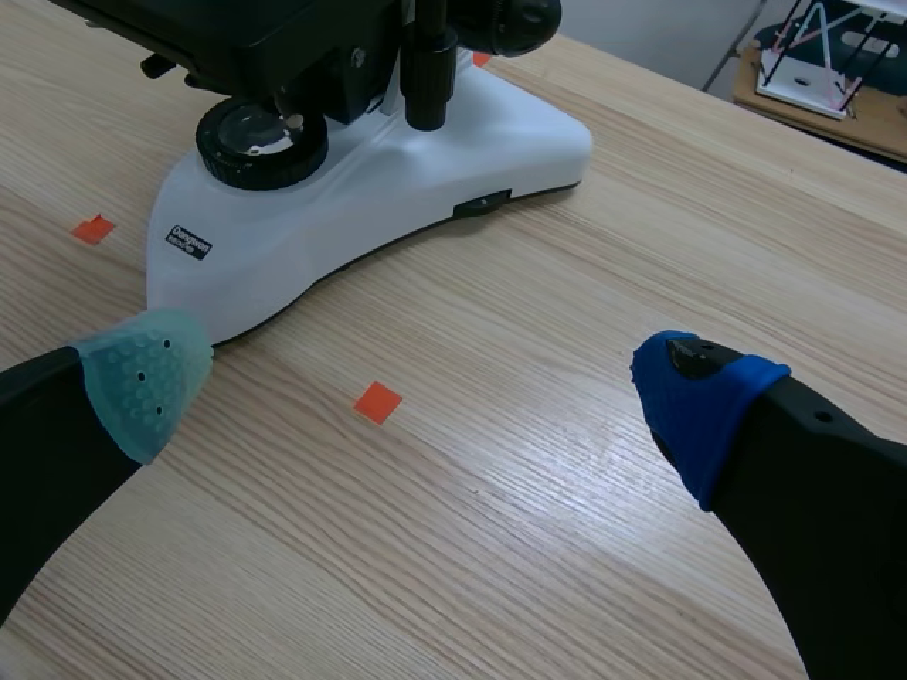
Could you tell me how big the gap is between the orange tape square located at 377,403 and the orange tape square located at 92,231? about 19.5 centimeters
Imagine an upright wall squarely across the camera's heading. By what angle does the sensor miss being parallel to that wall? about 60°
